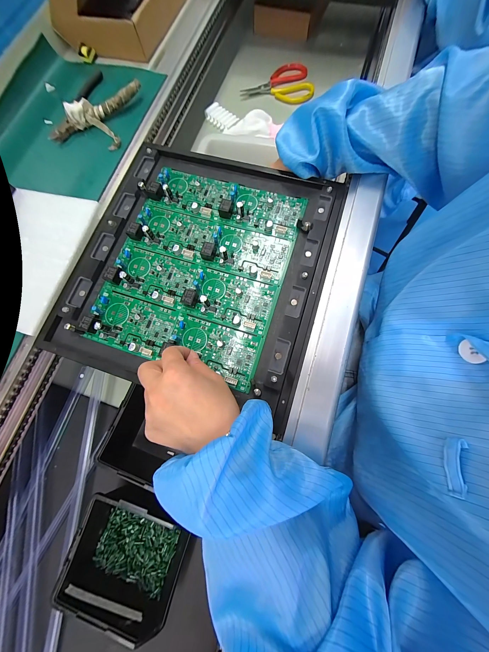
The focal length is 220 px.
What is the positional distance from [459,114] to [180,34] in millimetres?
480

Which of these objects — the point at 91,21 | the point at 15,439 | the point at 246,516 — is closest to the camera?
the point at 246,516

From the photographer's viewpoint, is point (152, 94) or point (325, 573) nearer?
point (325, 573)

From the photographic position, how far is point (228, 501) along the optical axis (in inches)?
5.91

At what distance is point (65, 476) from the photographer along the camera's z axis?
33.1cm

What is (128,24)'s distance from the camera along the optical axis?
339 mm

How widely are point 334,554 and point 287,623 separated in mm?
60

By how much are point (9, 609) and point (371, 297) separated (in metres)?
0.689

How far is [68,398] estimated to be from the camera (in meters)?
0.366

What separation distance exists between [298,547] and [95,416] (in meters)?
0.348

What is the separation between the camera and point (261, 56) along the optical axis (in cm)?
54.1

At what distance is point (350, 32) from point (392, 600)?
44.83 inches

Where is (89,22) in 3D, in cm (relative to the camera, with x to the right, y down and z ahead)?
(-25.0, -48.9, 34.9)

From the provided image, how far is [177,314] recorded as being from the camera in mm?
284

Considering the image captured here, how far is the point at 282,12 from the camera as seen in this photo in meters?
0.504

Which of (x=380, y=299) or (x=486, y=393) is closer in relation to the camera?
(x=486, y=393)

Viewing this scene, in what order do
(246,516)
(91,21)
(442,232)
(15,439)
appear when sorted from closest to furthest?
(246,516) → (442,232) → (15,439) → (91,21)

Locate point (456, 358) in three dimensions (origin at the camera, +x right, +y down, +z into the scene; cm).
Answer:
(18.4, 2.8, 18.8)

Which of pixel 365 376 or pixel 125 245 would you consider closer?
pixel 365 376

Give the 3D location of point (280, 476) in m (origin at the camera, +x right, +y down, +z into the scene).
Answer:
(0.026, 0.109, 0.157)

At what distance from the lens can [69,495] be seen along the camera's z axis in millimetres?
319

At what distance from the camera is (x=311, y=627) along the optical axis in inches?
5.50

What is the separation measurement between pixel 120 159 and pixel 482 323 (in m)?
0.490
